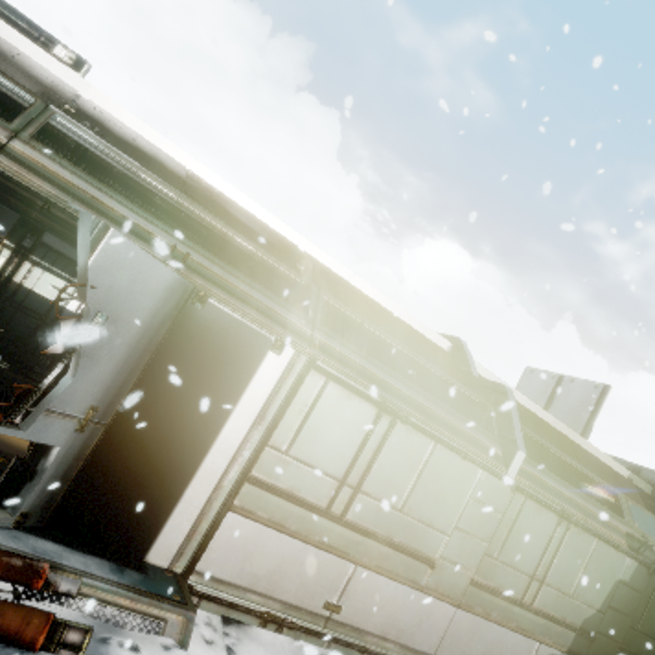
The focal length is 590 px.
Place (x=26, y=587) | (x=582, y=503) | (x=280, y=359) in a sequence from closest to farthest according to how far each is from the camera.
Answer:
(x=26, y=587)
(x=280, y=359)
(x=582, y=503)

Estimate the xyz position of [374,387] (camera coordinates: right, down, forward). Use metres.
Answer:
(0.63, 0.77, 7.42)

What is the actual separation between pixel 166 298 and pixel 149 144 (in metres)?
3.58

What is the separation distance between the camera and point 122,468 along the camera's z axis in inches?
243

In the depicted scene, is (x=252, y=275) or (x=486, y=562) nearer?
(x=486, y=562)

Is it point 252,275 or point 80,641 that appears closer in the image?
point 80,641

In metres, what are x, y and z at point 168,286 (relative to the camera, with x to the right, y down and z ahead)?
(-1.50, -0.39, 5.87)

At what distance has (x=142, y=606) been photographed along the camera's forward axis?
5553mm

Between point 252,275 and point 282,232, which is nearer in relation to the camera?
point 282,232

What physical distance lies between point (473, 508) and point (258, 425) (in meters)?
3.23

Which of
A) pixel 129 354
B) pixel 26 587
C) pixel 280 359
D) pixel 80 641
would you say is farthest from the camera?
pixel 280 359

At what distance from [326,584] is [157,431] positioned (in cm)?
273

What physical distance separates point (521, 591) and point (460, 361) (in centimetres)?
399

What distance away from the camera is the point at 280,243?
9.19 m

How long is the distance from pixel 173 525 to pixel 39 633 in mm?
2143

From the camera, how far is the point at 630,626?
9.24 m

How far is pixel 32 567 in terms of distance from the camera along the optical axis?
5.04 meters

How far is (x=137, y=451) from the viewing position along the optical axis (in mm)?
6214

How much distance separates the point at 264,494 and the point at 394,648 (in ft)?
9.48

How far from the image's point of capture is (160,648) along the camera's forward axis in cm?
529

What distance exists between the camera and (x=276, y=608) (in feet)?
22.3

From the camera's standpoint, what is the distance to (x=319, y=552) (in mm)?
6937

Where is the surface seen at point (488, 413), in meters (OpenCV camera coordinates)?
(2.64, 1.40, 9.29)
